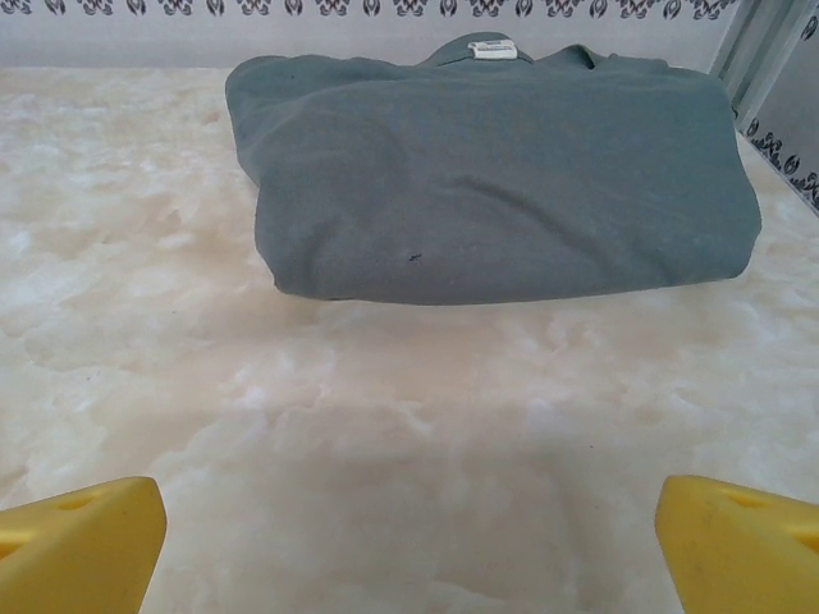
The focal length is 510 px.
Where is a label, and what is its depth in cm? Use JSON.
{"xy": [490, 50], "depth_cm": 28.9}
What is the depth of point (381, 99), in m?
0.245
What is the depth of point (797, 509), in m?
0.075
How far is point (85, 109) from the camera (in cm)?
35.2
